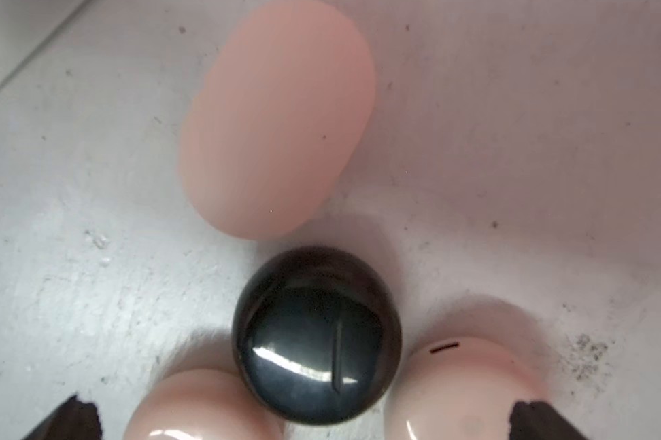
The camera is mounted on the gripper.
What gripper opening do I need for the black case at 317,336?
Something like 4.8 centimetres.
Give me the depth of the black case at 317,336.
That's 12.9 centimetres.
